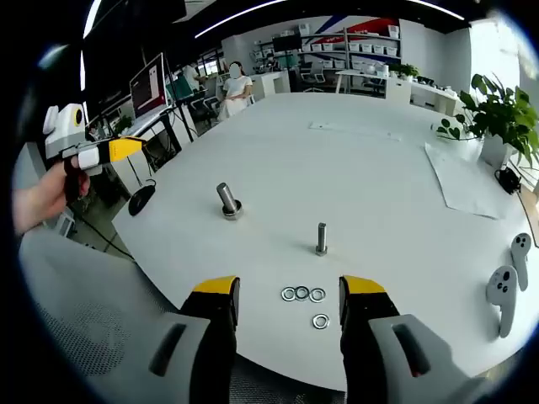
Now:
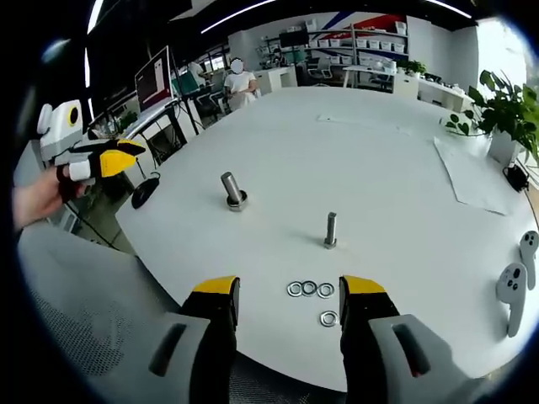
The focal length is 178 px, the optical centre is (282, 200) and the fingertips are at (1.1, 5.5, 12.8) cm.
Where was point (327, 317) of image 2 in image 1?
[319, 320]
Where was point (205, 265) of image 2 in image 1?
[201, 270]
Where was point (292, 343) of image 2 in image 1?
[287, 345]
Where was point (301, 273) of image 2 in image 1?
[294, 279]
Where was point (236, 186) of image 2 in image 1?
[231, 196]
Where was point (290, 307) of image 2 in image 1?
[285, 311]
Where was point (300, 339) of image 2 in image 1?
[294, 341]
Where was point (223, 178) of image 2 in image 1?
[218, 188]
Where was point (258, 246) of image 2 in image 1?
[253, 253]
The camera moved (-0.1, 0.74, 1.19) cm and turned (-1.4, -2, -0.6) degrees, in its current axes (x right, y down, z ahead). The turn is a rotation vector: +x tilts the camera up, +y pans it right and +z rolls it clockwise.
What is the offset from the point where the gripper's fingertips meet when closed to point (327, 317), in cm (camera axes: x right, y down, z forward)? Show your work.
In image 1: (319, 320)
Lens distortion: too large to triangulate
Depth ≈ 15.8 cm
Right of the camera ≈ 4.8 cm
Down from the camera ≈ 12.7 cm
From the fingertips = (right, down, depth) - fingertips = (4.8, 12.7, 15.8) - (1.1, 5.5, 12.8) = (3.7, 7.2, 3.0) cm
Is that point where the fingertips would close? no
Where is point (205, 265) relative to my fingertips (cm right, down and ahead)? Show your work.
In image 1: (201, 270)
Lens distortion: too large to triangulate
Depth ≈ 22.8 cm
Right of the camera ≈ -11.2 cm
Down from the camera ≈ 9.5 cm
From the fingertips = (right, down, depth) - fingertips = (-11.2, 9.5, 22.8) - (1.1, 5.5, 12.8) = (-12.3, 4.0, 10.0) cm
Is that point where the fingertips would close? no
